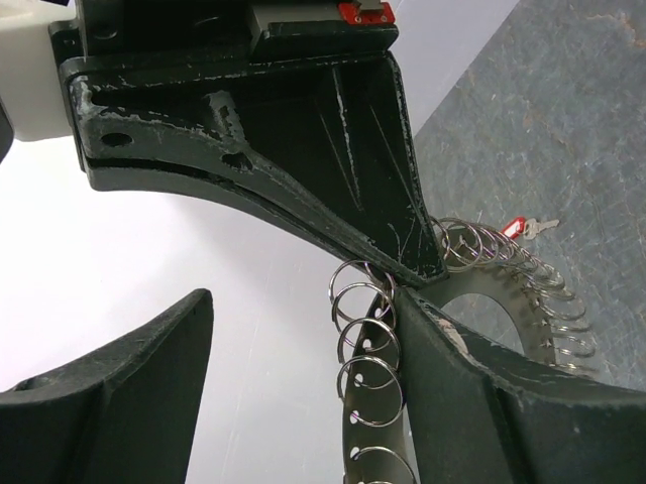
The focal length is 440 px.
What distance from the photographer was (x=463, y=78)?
2.738ft

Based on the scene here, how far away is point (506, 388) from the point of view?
7.0 cm

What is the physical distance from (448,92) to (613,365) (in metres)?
0.70

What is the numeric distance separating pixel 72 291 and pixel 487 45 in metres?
0.86

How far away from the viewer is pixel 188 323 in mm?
116

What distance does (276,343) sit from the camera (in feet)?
2.73

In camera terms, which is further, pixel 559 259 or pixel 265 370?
pixel 265 370

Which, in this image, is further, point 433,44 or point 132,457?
point 433,44

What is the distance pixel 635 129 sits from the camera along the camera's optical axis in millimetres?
422

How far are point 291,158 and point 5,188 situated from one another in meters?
0.89

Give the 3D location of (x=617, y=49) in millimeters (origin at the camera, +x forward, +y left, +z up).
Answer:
(474, -314, 206)

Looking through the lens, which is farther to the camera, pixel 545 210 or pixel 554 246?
pixel 545 210

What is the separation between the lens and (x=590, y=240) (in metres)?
0.43

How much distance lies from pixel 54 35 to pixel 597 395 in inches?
5.41

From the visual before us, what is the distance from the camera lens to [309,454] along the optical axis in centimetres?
75.9

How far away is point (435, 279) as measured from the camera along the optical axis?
15.3 centimetres

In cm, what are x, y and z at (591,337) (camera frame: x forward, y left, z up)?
(39.9, -24.2, -8.6)

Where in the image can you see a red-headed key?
[515, 227]
